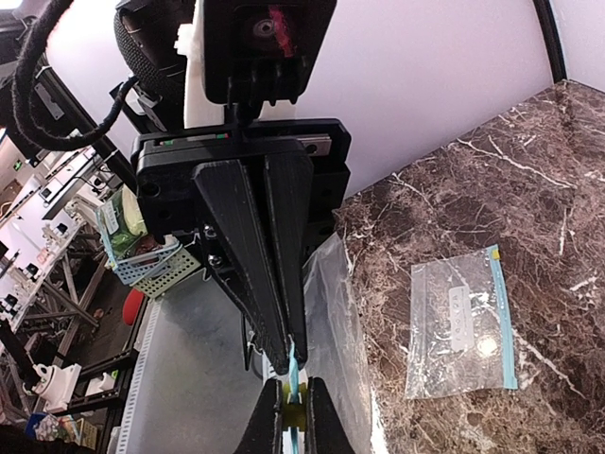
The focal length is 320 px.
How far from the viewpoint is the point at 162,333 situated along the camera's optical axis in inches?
27.14

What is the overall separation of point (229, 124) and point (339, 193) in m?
0.07

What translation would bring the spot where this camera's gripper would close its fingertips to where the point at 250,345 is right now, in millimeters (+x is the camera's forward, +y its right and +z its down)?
(415, -71, 142)

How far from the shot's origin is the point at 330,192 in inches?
6.63

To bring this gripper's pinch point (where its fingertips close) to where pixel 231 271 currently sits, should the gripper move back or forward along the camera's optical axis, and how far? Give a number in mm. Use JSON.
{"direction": "forward", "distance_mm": 50}

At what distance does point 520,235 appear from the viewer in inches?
14.70

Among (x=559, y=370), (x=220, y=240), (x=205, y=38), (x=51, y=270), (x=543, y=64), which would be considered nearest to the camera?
(x=205, y=38)

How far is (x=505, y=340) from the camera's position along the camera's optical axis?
29.5 cm

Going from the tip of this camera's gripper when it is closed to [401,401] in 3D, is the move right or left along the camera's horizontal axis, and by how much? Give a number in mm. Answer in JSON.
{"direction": "right", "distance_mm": 122}

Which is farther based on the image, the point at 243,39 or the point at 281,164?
the point at 281,164

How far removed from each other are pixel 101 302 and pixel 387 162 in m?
3.67

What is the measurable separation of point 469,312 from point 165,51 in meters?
0.40

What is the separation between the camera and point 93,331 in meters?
2.82

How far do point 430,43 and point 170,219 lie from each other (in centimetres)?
62.4

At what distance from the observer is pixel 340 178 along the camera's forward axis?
0.530 feet

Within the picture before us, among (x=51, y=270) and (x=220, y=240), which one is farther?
(x=51, y=270)

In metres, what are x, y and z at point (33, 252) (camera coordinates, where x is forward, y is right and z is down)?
(2.826, -2.929, 0.272)

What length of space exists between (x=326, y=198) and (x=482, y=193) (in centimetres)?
41.9

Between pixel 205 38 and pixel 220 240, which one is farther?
pixel 220 240

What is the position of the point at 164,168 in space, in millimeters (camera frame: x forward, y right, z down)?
(119, -51, -23)

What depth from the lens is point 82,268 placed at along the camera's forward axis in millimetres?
3382

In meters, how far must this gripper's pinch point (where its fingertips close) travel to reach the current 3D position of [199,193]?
0.08

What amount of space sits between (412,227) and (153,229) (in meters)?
0.45

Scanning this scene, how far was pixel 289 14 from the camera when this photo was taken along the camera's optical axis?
2.96 inches

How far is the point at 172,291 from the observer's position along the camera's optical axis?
0.80 m

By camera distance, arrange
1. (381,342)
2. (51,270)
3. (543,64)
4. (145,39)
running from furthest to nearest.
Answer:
(51,270) > (543,64) > (381,342) > (145,39)

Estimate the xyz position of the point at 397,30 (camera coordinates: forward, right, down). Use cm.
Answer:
(52.0, 19.8, -37.6)
